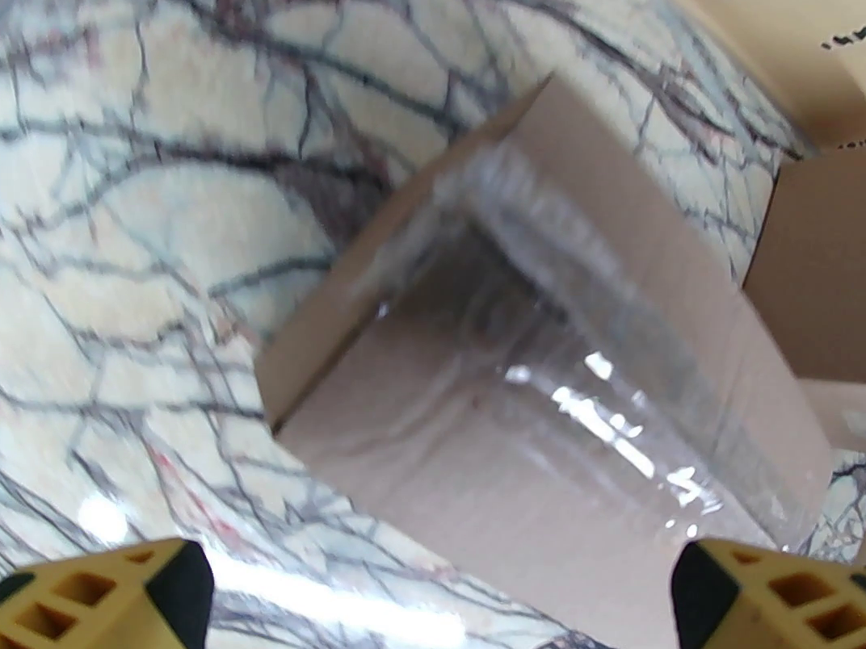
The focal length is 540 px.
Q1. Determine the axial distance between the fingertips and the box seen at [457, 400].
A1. 4.1 centimetres.

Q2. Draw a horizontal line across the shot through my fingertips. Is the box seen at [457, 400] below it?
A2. No.

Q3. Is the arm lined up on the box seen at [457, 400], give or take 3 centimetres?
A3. Yes.

